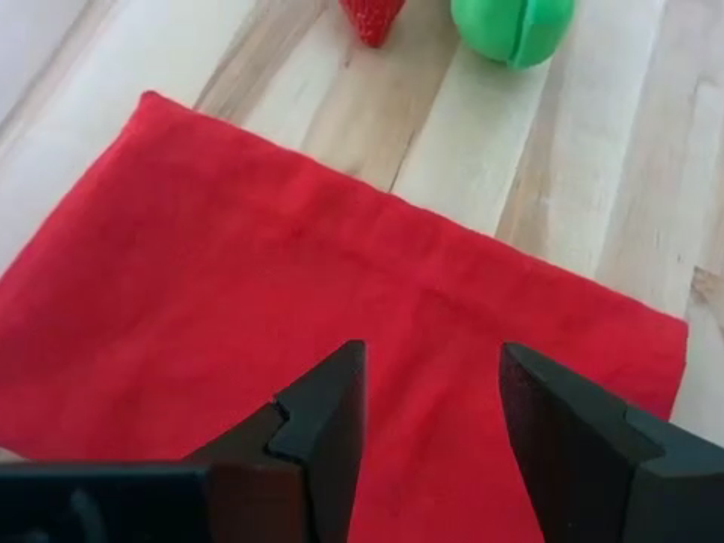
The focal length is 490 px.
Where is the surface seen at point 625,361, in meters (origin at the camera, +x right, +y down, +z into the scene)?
(0.107, 0.037, 0.192)

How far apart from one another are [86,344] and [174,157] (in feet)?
0.24

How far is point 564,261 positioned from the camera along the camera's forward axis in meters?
0.21

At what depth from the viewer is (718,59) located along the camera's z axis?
25.4 cm

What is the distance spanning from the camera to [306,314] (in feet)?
0.60

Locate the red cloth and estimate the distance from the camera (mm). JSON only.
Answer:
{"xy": [311, 315], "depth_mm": 183}

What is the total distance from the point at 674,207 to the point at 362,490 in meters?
0.19

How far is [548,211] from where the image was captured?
21.6cm

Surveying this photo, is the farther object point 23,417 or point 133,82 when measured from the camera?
point 133,82

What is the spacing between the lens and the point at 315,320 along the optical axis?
0.599 feet

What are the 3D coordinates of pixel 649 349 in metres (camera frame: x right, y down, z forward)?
(0.118, 0.032, 0.193)

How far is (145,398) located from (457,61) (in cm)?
19.4

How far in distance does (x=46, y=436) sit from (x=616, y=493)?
0.545 feet

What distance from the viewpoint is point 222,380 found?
0.567 ft

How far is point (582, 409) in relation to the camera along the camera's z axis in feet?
0.23

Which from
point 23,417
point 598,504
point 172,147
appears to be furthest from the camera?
point 172,147

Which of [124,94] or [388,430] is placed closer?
[388,430]

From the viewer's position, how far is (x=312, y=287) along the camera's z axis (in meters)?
0.18
